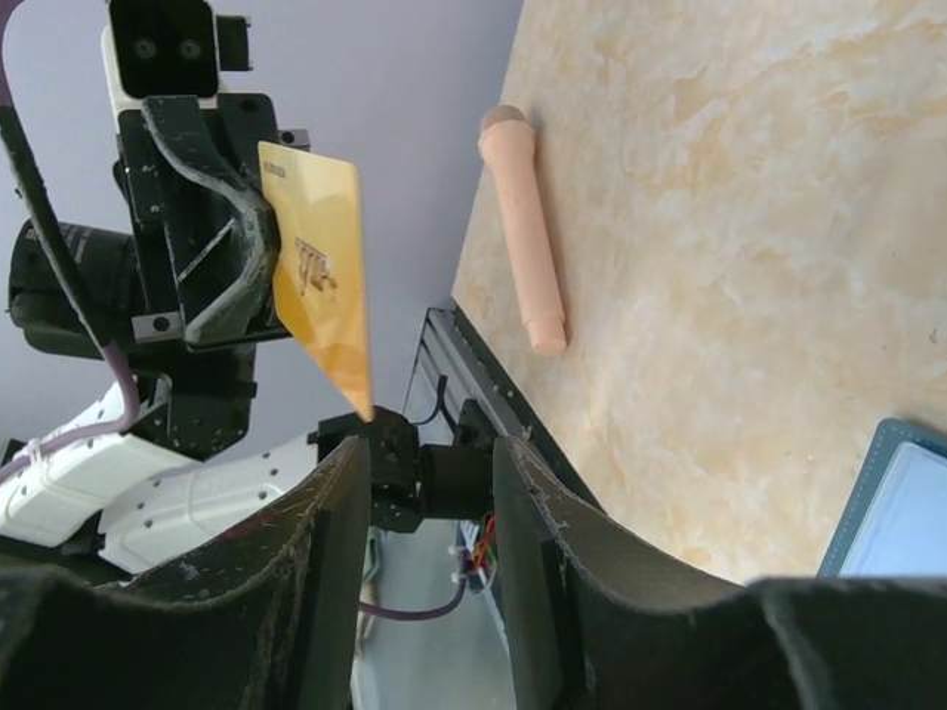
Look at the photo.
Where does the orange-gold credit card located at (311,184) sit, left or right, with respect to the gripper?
Left.

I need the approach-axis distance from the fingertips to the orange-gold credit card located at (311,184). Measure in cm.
4.8 cm.

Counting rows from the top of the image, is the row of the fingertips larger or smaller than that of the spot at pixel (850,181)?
Larger.

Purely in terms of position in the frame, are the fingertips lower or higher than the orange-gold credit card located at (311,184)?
Lower.

